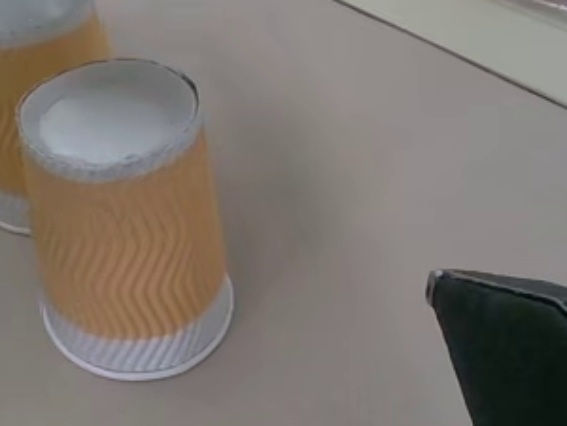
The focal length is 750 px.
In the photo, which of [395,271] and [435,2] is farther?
[435,2]

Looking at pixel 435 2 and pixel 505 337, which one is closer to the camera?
pixel 505 337

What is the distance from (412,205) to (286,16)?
0.166m

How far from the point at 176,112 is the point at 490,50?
0.246m

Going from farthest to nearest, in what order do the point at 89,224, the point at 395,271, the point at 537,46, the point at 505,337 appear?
1. the point at 537,46
2. the point at 395,271
3. the point at 89,224
4. the point at 505,337

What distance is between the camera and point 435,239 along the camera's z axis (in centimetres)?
31.3

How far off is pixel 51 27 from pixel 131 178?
8.5 centimetres

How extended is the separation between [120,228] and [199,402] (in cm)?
7.6

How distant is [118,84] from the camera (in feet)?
0.729

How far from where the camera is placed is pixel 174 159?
20.9cm

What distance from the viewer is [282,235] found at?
311 mm

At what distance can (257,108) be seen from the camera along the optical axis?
14.75 inches

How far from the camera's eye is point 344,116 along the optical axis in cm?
37.2

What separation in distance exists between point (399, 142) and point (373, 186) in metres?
0.034

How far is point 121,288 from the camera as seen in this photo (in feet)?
0.737

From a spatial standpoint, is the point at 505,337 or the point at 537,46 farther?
the point at 537,46

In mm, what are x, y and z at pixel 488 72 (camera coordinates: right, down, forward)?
(101, -70, 402)

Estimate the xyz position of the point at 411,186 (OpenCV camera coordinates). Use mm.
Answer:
(53, -11, 336)

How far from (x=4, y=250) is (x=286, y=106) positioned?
0.156m

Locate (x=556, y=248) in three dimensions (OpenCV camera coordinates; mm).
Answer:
(105, 14, 313)

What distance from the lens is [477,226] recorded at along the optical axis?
0.320 meters

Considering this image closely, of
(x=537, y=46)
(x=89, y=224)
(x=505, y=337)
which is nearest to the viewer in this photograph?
(x=505, y=337)

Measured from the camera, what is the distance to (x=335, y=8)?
44.6 centimetres
